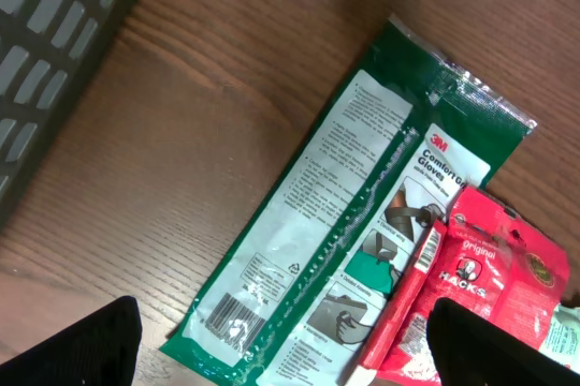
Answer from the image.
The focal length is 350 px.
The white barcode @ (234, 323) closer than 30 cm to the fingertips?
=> yes
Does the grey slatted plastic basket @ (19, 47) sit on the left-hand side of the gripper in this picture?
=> yes
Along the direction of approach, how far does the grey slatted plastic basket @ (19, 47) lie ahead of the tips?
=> Approx. 10.2 cm.
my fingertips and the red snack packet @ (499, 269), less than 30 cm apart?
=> yes
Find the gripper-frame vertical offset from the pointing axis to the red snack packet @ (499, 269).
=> Move 8.6 cm down.
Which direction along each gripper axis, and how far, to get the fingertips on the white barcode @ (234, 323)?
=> It's 3.4 cm left, 12.8 cm down and 11.9 cm forward.
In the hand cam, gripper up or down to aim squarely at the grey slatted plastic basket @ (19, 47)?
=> Up, as the camera sees it.
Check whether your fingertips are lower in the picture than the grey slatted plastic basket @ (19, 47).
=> Yes.
